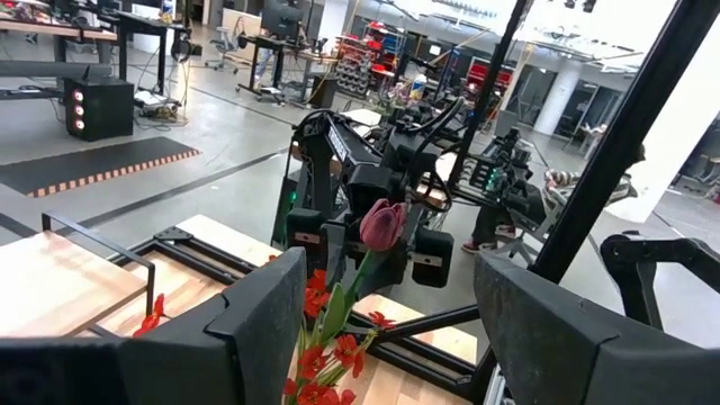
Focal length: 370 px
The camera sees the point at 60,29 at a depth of 270 centimetres.
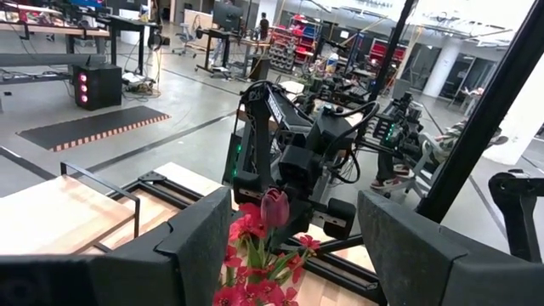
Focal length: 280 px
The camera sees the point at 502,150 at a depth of 438 centimetres.
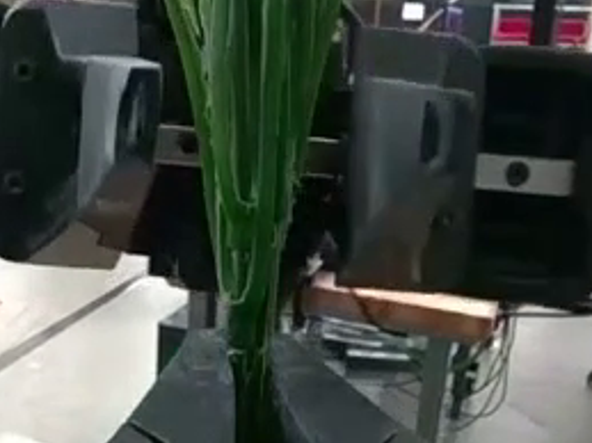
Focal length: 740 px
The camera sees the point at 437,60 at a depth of 18 centimetres.
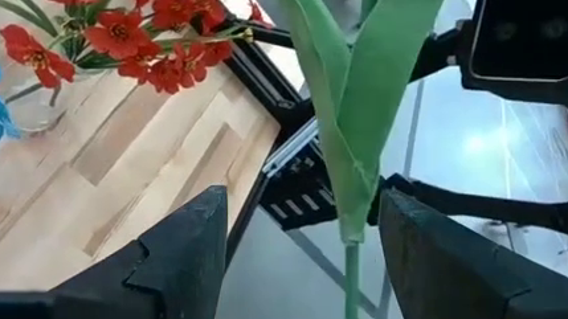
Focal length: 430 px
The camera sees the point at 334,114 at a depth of 12 centimetres.
